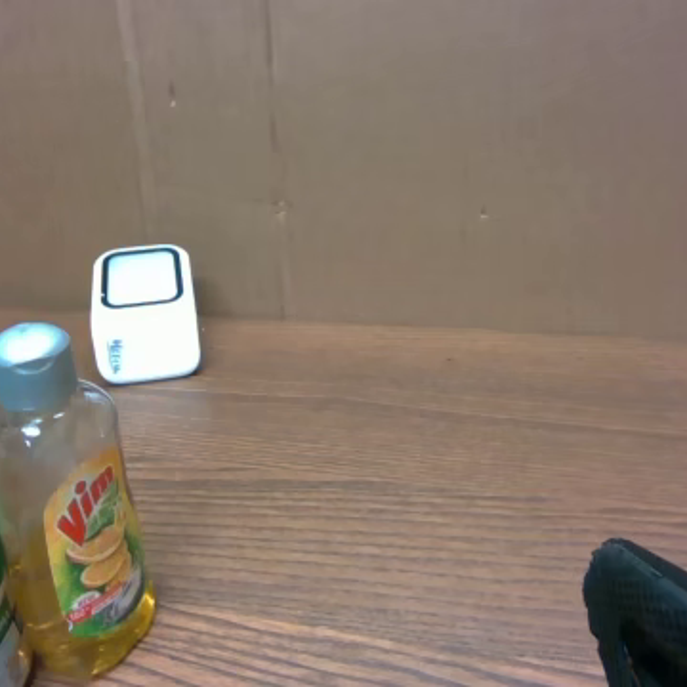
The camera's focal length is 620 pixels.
**Question:** Is the gripper to the left of the label at x=92, y=531 in the image? (yes/no)
**Answer:** no

**Question:** Please report the left/right offset of the yellow bottle at x=62, y=508 from the gripper. No need to be exact.
**Answer:** 9 cm left

**Question:** What's the approach distance from the fingertips to the yellow bottle at x=62, y=508? No need to be exact.
**Answer:** 12 cm

**Question:** How far into the scene is the label at x=92, y=531, counting from the camera? No need to be exact.
**Answer:** 26 cm

